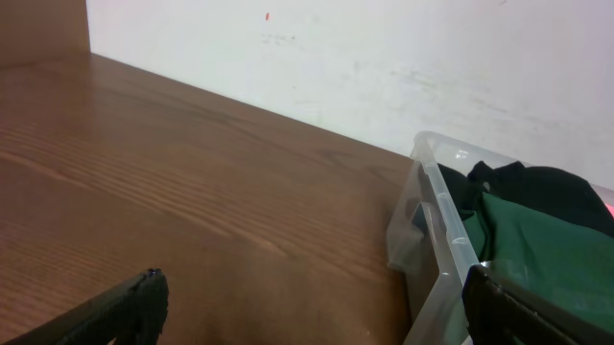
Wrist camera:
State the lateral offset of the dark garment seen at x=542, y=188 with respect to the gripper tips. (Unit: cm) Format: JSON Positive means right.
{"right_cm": 22.7}
